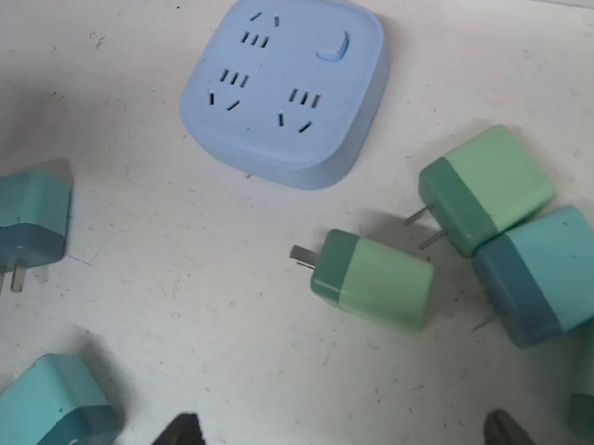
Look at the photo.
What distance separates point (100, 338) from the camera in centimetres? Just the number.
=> 23.1
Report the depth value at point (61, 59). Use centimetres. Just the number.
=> 30.6
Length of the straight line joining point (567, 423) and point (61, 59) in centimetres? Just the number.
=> 36.0
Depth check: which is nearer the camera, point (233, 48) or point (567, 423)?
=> point (567, 423)
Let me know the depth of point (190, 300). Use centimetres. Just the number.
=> 22.4
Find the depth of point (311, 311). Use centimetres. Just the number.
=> 20.5
